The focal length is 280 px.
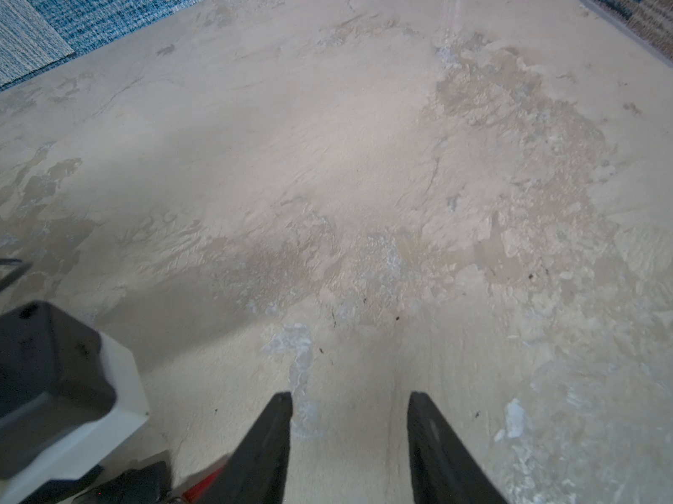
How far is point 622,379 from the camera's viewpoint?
13.3 cm

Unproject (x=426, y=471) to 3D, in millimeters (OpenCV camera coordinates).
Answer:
(25, 55, 76)

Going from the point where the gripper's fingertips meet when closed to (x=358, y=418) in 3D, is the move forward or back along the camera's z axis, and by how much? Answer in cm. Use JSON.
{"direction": "forward", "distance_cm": 5.7}

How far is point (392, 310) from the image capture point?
0.170 meters

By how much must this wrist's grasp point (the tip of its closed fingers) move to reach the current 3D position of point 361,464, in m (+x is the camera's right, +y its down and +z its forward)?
(0.008, 0.051, 0.049)

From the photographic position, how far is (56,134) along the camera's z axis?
12.57 inches

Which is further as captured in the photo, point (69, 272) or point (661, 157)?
point (69, 272)

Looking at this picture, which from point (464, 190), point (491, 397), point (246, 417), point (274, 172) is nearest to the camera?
point (491, 397)

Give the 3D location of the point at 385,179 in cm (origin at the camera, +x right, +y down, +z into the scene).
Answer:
(3.6, -5.0, 20.6)

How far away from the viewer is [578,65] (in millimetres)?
207

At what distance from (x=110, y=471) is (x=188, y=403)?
54mm

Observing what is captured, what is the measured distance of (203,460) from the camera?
0.533 feet

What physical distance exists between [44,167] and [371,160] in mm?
333

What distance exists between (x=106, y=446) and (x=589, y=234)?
256 millimetres

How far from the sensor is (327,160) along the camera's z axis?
0.225 metres

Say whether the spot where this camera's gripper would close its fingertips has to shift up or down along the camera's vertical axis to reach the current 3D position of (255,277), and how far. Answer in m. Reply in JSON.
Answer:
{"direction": "up", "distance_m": 0.034}

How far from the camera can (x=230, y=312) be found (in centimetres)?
19.3

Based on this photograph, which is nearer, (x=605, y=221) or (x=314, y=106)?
(x=605, y=221)

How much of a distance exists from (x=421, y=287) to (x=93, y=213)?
283 millimetres

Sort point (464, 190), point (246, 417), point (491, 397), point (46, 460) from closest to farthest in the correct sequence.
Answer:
point (46, 460), point (491, 397), point (246, 417), point (464, 190)

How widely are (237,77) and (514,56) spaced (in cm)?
25.5

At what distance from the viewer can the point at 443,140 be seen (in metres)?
0.208

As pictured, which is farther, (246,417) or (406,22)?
(406,22)

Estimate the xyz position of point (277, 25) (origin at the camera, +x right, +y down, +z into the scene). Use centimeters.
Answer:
(-6.4, -23.2, 31.2)

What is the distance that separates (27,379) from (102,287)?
15.8 centimetres

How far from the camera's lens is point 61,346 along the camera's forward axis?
0.098 metres

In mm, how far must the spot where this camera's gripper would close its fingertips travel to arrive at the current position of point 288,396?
22
